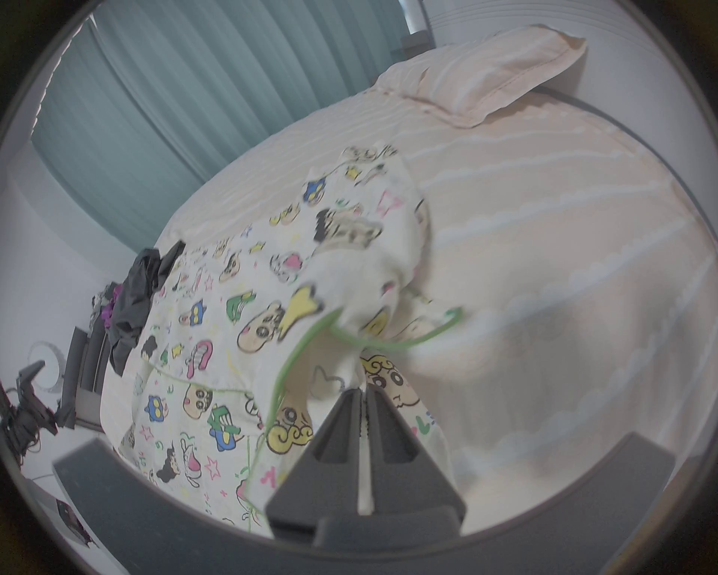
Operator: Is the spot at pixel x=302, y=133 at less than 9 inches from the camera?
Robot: No
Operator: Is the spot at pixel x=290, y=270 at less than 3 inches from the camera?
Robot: No
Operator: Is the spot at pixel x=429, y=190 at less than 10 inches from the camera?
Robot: Yes
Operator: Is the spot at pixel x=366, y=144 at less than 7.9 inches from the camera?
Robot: No
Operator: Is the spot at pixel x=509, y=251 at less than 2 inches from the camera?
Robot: No
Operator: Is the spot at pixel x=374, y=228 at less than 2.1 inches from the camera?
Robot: No
